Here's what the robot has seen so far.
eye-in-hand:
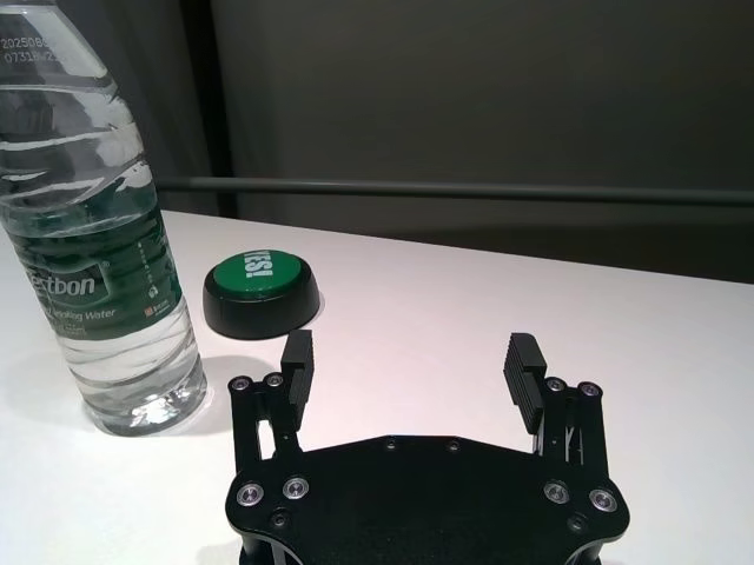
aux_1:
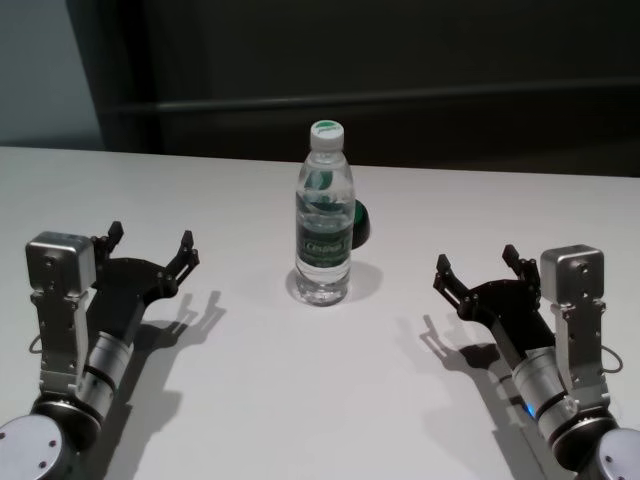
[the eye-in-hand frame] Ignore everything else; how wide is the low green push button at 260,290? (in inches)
3.3 in.
